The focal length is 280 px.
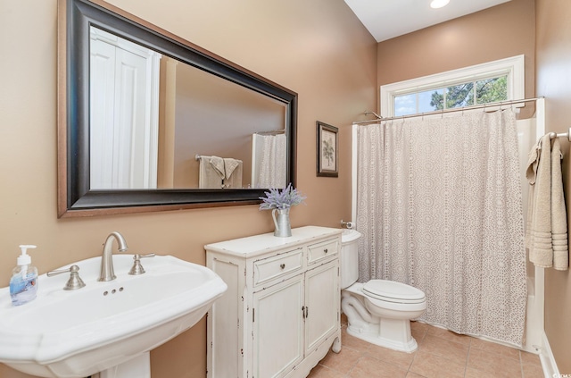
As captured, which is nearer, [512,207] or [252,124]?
[252,124]

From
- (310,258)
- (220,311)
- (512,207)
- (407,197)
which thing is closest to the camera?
(220,311)

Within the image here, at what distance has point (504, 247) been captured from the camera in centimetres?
220

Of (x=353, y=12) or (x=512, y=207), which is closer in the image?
(x=512, y=207)

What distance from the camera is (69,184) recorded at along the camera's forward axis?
1.01 m

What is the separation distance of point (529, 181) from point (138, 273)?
2363 mm

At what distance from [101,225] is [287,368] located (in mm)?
1201

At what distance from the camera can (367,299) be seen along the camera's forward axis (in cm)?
222

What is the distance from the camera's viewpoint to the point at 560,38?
1660 mm

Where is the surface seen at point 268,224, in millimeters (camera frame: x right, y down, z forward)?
(-121, 249, 1953)

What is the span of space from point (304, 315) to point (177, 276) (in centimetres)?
85

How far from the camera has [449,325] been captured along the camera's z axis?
242 centimetres

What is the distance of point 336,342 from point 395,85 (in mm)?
2931

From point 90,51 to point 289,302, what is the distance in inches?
58.1

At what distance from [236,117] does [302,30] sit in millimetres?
1068

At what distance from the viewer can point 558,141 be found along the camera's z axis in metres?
1.68

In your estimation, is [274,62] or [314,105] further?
[314,105]

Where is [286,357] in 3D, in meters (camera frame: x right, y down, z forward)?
(0.01, 0.93, 1.54)

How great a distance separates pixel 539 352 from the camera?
2.08m

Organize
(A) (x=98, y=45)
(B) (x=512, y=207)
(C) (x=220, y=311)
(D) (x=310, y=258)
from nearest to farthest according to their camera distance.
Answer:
(A) (x=98, y=45) → (C) (x=220, y=311) → (D) (x=310, y=258) → (B) (x=512, y=207)

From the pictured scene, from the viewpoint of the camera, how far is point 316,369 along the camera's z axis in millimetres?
1893

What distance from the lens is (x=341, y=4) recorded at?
276 centimetres

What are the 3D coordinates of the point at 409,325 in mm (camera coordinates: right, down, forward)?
(1032, 1132, 2324)
